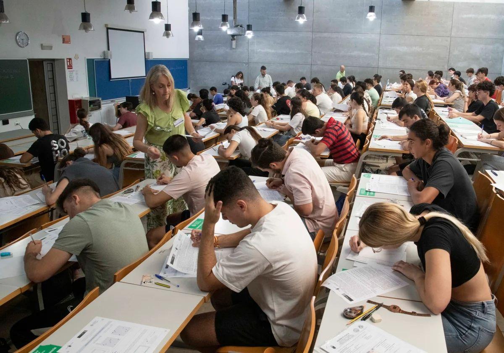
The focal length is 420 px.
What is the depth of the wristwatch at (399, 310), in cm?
193.8
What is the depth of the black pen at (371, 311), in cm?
190.4
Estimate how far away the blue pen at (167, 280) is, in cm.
225.2
